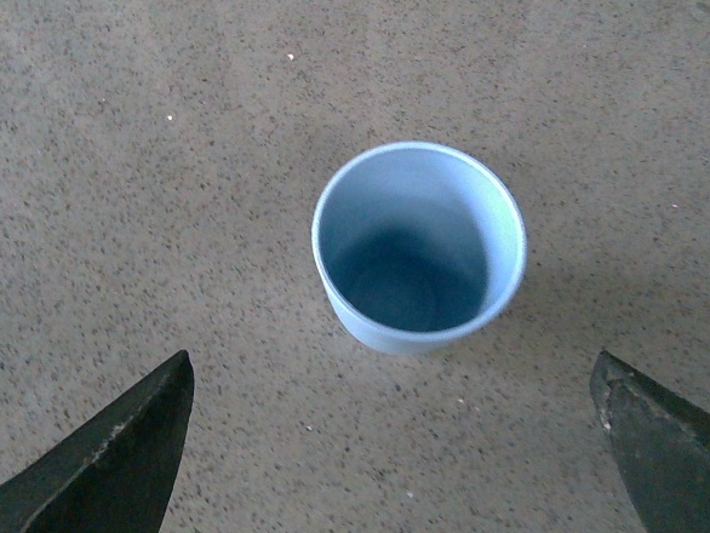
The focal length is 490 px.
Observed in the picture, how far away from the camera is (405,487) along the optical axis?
0.798 ft

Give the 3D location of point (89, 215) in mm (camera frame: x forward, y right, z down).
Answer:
(292, -164, -32)

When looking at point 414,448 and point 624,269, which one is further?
point 624,269

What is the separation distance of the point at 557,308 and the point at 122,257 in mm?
255

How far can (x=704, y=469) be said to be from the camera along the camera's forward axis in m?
0.074

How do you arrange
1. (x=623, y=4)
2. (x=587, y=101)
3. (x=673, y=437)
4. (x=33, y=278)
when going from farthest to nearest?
(x=623, y=4)
(x=587, y=101)
(x=33, y=278)
(x=673, y=437)

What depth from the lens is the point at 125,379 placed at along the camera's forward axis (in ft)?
0.846

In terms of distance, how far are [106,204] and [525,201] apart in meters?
0.260

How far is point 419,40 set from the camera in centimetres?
34.8

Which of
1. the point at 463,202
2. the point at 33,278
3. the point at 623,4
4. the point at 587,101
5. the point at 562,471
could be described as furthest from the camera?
the point at 623,4

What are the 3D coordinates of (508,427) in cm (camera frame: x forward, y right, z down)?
(25.5, 8.0, 8.4)

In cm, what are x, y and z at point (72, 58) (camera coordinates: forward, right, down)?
(33.6, -20.1, -14.8)

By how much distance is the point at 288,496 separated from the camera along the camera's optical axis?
0.789 feet

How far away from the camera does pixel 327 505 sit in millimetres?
239

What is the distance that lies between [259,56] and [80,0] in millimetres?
150

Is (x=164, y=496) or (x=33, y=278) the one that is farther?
(x=33, y=278)

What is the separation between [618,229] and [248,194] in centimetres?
22.8

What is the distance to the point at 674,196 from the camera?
0.306 meters

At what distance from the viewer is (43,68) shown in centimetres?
33.3

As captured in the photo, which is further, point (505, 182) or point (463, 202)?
point (505, 182)

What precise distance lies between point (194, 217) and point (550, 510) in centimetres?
25.3

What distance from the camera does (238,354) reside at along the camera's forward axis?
10.41 inches

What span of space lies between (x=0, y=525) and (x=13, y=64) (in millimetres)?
383
